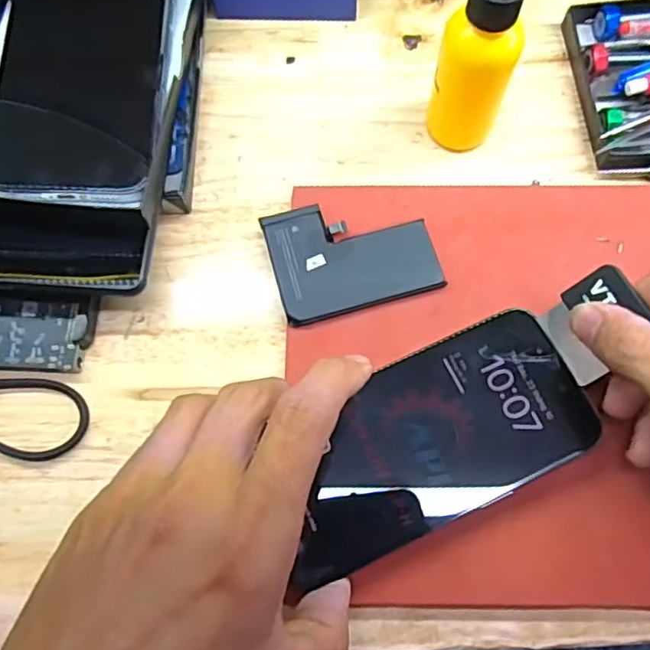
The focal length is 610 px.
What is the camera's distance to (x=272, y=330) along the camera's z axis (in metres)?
0.30

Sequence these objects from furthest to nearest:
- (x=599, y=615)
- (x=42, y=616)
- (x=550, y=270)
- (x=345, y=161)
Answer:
(x=345, y=161) > (x=550, y=270) > (x=599, y=615) > (x=42, y=616)

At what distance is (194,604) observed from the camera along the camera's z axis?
6.55 inches

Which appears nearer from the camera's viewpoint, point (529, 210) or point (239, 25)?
point (529, 210)

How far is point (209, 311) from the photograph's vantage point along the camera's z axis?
0.30m

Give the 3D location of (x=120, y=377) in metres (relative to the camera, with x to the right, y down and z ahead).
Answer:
(-0.095, 0.025, 0.289)

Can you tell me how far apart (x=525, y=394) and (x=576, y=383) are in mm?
23

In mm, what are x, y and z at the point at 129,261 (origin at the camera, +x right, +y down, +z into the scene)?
(-91, -30, 287)

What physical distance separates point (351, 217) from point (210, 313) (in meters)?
0.08

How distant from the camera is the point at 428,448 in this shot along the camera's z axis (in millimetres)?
254

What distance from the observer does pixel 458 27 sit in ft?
0.87

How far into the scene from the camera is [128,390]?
287 millimetres

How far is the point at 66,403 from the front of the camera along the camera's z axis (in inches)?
11.23

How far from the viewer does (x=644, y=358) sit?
22.3 cm

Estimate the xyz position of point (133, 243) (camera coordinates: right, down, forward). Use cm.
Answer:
(-8.9, -3.8, 28.8)

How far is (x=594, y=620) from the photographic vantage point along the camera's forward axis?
10.00 inches

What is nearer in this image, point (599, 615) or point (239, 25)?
point (599, 615)

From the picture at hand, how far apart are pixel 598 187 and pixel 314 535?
0.22 meters

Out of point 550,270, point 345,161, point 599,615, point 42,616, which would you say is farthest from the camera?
point 345,161

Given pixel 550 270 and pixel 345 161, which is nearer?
pixel 550 270

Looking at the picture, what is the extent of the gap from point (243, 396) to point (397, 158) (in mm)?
172

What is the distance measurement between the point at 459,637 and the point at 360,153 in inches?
9.25

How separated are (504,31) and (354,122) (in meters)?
0.10
